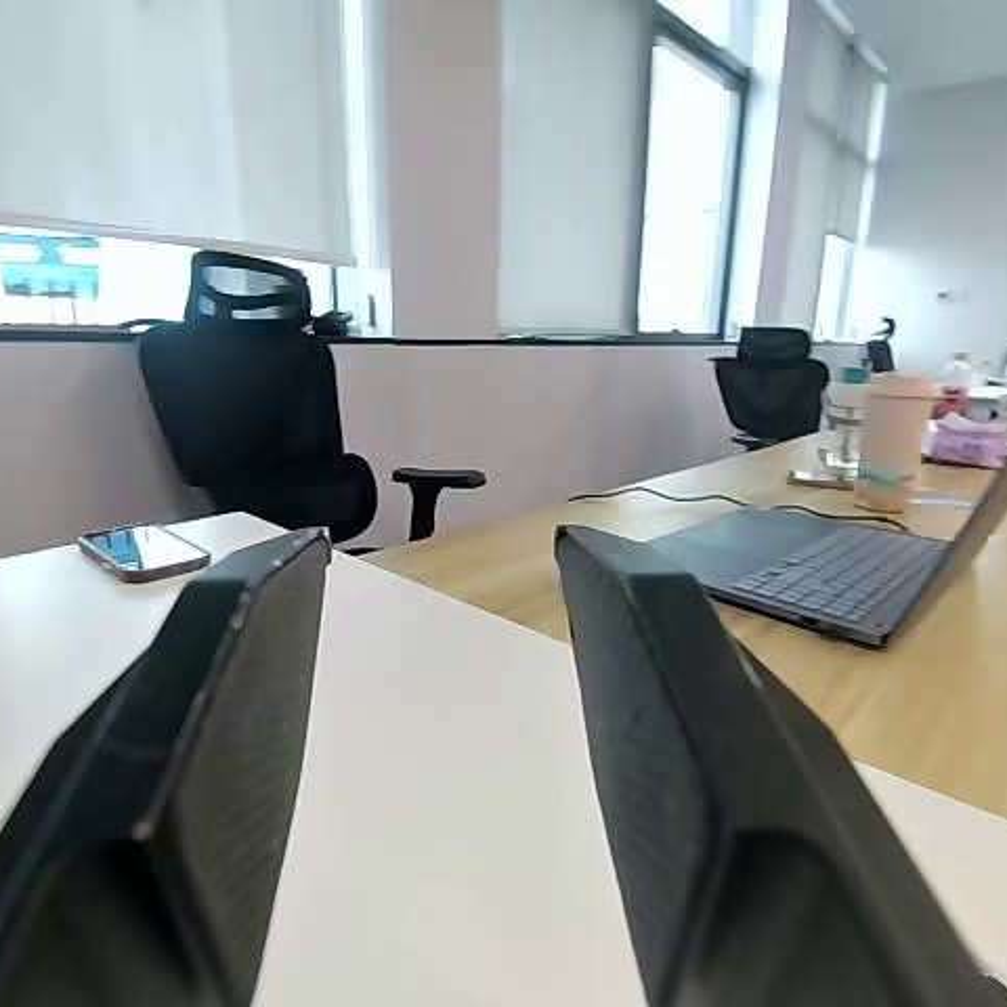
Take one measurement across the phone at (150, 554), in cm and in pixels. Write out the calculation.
Actual size ≈ 13.0 cm
Edges: (84, 554), (210, 554)
Apparent size = 210 − 84 = 126 px
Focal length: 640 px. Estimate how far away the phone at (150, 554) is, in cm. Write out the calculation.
Depth = focal length × actual size / apparent size = 640 × 13.0 / 126 = 66.0 cm
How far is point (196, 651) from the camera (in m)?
0.065
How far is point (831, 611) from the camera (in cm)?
50.8
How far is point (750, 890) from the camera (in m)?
0.053
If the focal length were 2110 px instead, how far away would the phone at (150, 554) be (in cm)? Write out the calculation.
Depth = focal length × actual size / apparent size = 2110 × 13.0 / 126 = 217.7 cm
